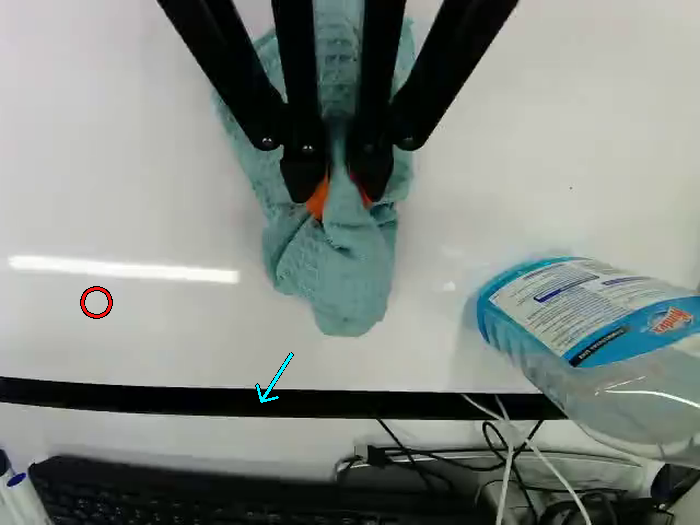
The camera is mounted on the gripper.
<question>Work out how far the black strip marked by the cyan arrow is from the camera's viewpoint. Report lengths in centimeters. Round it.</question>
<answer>About 25 centimetres.</answer>
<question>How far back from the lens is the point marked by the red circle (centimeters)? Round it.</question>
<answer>About 23 centimetres.</answer>
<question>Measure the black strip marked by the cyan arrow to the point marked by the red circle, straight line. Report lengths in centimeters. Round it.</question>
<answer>About 17 centimetres.</answer>
